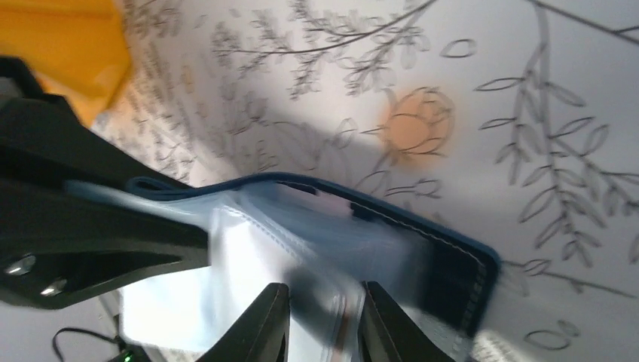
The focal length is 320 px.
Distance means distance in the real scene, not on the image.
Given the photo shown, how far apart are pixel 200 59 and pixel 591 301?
163mm

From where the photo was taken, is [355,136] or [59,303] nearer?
[355,136]

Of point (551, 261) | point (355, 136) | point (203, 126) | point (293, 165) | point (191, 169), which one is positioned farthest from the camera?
point (191, 169)

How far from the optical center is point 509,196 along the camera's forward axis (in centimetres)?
7.3

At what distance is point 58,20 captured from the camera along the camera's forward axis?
181 mm

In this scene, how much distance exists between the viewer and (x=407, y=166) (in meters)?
0.090

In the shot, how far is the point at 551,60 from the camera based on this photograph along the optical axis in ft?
0.203

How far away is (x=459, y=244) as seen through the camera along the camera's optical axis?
84mm

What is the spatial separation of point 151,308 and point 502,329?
5.44 inches

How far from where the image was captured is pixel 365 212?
100 mm

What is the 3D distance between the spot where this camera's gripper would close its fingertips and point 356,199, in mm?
31

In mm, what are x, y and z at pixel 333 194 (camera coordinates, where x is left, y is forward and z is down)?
(-4, 108, 3)

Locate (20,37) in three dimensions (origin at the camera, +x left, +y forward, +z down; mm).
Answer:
(157, 168, -76)

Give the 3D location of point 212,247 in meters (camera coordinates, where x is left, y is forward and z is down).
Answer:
(0.039, 0.116, 0.023)

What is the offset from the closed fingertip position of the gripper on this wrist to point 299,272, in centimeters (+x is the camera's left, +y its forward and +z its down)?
(0.8, 0.0, -0.8)

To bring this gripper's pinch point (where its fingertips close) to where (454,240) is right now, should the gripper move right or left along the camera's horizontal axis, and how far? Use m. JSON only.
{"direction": "right", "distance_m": 0.033}

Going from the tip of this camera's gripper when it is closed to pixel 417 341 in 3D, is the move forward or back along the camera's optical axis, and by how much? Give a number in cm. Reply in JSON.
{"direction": "back", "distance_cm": 3.6}

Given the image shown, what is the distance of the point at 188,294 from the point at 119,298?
1.603ft

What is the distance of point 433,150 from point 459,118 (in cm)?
1.0

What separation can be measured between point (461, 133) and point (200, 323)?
12.4cm

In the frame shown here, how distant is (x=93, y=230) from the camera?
0.327 feet

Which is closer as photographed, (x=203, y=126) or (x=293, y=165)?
(x=293, y=165)

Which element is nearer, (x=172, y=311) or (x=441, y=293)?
(x=441, y=293)

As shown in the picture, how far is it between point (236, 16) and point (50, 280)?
0.122 metres

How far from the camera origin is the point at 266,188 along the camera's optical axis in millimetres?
109

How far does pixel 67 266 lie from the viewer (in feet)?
0.403

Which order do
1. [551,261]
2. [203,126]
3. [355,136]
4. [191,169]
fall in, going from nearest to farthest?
[551,261] < [355,136] < [203,126] < [191,169]
